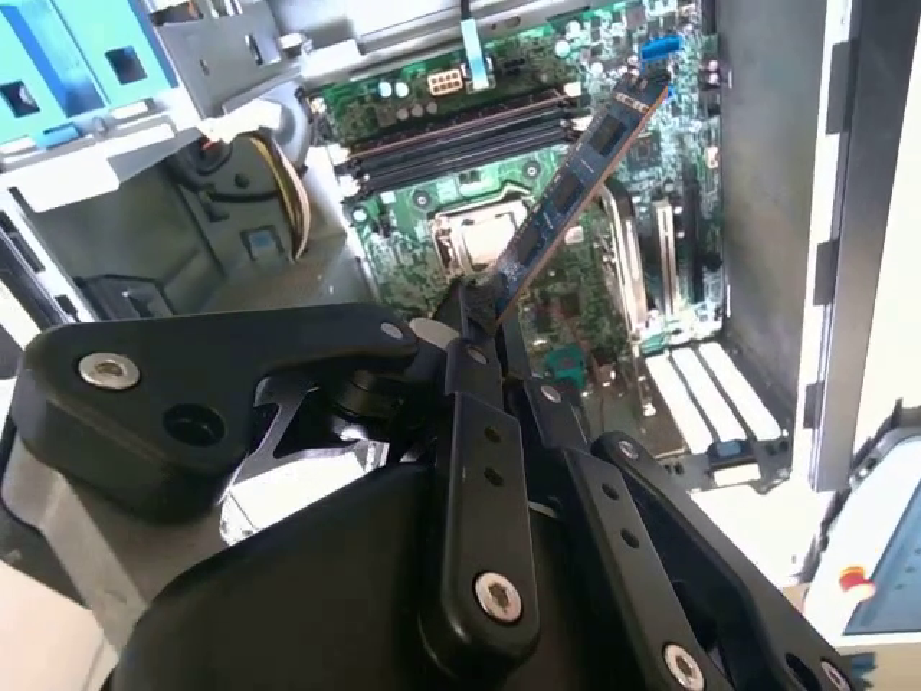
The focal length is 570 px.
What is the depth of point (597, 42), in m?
0.332
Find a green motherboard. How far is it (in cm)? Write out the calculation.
Position in the image: (410, 223)
Edges: (503, 36), (607, 376)
Apparent size = sqrt((607 - 503)^2 + (376 - 36)^2) = 356 px
Actual size ≈ 24.2 cm
Depth = focal length * actual size / apparent size = 570 * 24.2 / 356 = 38.7 cm
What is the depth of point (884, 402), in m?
0.491
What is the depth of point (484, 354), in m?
0.127
